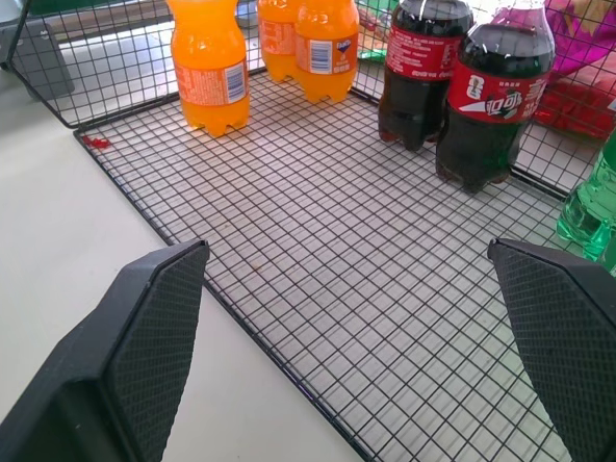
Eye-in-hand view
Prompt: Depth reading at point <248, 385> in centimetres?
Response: 21.8

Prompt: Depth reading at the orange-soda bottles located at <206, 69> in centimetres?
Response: 33.2

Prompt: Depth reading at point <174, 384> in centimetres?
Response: 7.7

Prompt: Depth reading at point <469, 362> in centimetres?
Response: 23.3

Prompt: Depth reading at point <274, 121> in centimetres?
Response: 41.2

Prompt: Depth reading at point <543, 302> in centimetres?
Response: 8.0

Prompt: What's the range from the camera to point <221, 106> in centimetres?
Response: 36.0

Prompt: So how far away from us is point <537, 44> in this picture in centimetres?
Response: 25.5

